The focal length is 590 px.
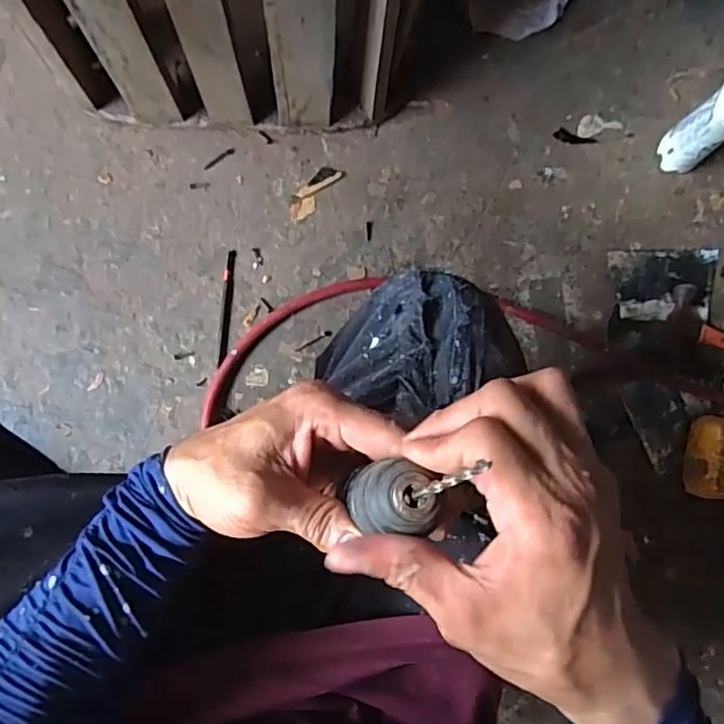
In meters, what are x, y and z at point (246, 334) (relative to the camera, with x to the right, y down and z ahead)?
(-0.139, -0.028, 0.726)

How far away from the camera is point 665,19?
846 mm

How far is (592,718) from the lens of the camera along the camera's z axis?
225 millimetres

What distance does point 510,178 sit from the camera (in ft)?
2.586

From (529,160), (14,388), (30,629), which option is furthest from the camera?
(529,160)

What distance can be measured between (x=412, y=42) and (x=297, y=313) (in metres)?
0.373

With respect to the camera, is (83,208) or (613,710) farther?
(83,208)

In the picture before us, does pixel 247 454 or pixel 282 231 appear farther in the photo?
pixel 282 231

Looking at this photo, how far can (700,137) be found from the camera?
71.9cm

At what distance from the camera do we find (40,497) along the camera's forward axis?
1.065 ft

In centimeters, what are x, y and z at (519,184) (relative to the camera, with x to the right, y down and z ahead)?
(20.0, -21.8, 78.7)

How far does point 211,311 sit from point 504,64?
1.599 ft

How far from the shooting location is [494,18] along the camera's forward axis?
2.672ft

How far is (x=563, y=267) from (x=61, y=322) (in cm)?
62.3

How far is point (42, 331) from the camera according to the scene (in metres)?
0.722

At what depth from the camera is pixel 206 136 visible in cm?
77.2

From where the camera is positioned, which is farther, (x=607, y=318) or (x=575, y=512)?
(x=607, y=318)

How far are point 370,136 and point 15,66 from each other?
1.426 ft

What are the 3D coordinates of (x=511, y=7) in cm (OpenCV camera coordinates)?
(18.9, -43.8, 81.7)

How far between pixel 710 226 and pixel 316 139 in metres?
0.518

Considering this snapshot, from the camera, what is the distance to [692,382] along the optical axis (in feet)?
2.392

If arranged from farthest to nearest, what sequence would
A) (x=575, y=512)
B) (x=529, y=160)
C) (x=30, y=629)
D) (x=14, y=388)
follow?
(x=529, y=160), (x=14, y=388), (x=30, y=629), (x=575, y=512)

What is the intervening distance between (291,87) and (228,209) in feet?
0.514
